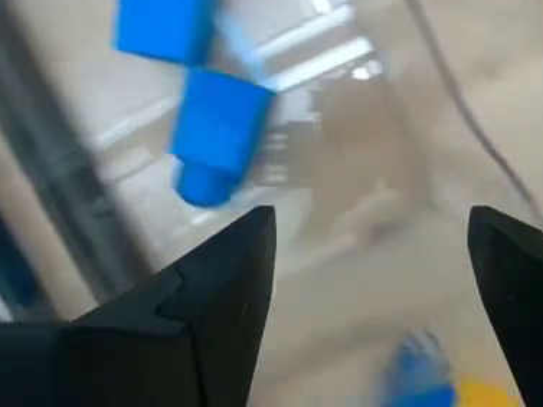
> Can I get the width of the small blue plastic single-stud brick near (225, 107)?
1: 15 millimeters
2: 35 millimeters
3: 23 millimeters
2
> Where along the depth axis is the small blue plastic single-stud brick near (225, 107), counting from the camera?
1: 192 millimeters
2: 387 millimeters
1
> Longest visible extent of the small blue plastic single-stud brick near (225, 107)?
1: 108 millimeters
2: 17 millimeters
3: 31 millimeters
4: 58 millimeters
4
